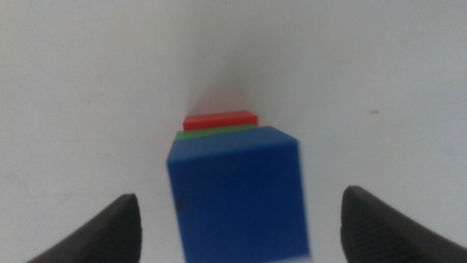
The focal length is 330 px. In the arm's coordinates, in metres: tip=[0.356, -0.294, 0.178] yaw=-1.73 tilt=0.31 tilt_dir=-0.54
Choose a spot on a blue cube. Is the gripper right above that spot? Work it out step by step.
Blue cube: pixel (237, 193)
Going straight down, the gripper lands at: (234, 183)
Offset right in the picture ≈ 0.002 m
Offset up in the picture ≈ -0.005 m
Picture right, in the arm's axes = (cos(yaw), sin(yaw)) = (cos(-1.73), sin(-1.73)) = (-0.159, -0.987)
Picture up, in the arm's axes = (-sin(yaw), cos(yaw)) = (0.987, -0.159)
Move = offset right * picture right + offset up * picture up = 0.002 * (-0.159, -0.987) + (-0.005) * (0.987, -0.159) = (-0.005, -0.001) m
Target = tip + move = (0.356, -0.294) + (-0.005, -0.001) = (0.351, -0.295) m
Length of the move = sqrt((-0.005)^2 + (-0.001)^2) = 0.005 m
Lined up (within 0.02 m)? 0.005 < 0.02, so yes
